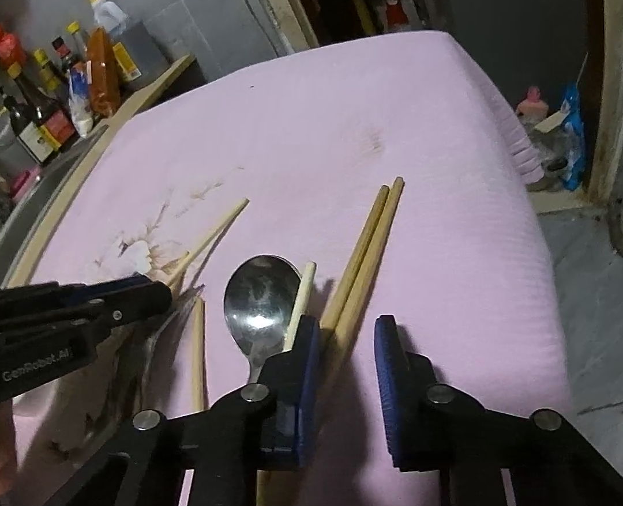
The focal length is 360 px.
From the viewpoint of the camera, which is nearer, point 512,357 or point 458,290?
point 512,357

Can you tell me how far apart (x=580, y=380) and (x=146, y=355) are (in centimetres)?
87.4

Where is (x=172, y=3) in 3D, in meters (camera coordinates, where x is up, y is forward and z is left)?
(0.519, 0.573, 0.309)

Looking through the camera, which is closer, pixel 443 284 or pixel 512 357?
pixel 512 357

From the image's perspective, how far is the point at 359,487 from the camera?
10.3 cm

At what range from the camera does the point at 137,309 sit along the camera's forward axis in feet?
0.571

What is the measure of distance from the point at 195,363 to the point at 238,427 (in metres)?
0.104

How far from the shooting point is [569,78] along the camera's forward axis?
32.59 inches

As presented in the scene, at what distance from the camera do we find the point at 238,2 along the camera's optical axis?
57.4cm

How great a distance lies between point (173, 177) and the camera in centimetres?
29.2

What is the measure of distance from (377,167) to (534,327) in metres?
0.122

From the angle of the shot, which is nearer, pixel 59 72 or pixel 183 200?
pixel 183 200

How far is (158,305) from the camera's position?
187 millimetres

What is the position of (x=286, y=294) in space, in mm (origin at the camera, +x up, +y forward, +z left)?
(-17, 146, 10)

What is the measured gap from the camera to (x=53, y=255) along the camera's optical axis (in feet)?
1.111

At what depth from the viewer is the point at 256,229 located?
207 millimetres

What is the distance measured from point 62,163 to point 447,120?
795mm

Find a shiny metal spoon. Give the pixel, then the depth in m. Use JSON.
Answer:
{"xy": [260, 306], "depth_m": 0.148}
